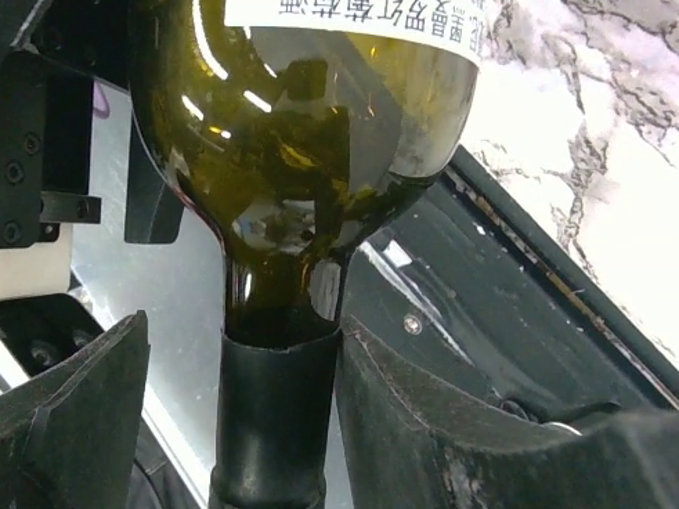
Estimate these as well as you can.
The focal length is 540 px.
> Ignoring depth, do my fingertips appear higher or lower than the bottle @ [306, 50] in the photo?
lower
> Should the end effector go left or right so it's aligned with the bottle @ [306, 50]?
right
